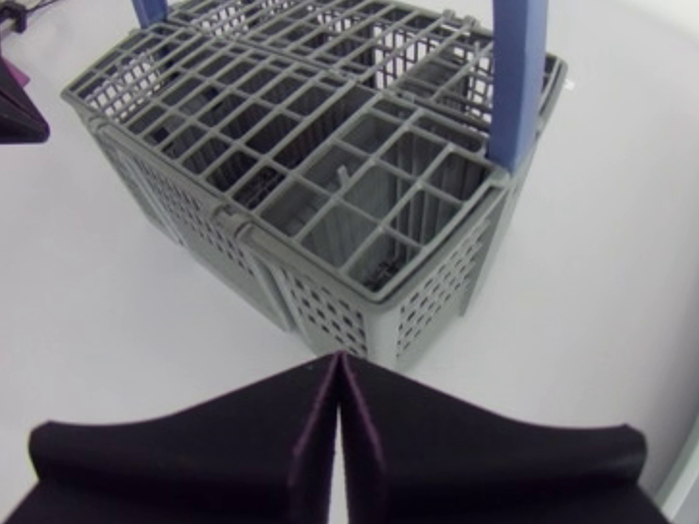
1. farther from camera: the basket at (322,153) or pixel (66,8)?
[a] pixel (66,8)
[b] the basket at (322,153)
[a] pixel (66,8)
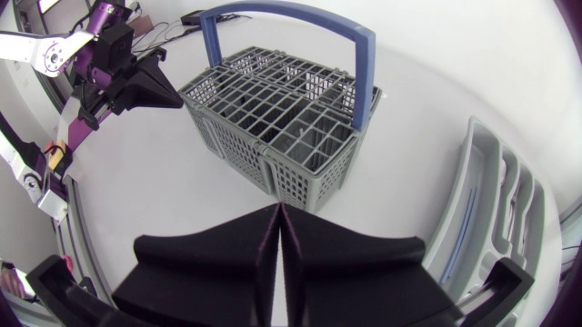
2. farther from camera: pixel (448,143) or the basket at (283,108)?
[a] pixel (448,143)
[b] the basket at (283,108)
[a] pixel (448,143)
